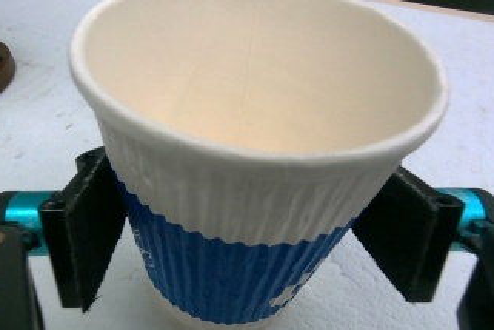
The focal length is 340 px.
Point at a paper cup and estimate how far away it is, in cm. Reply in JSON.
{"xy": [268, 101], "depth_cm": 10.2}
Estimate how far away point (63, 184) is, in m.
0.169
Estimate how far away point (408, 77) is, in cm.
6.9
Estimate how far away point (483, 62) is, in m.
0.235
